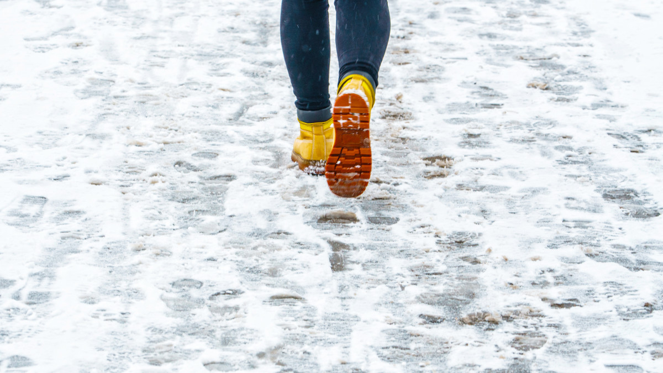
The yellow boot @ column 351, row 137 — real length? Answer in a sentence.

I'd say 1.0ft.

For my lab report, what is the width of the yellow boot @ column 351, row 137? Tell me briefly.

Probably around 0.3ft.

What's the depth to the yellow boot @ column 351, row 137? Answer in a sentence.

The camera is 7.2ft from the yellow boot @ column 351, row 137.

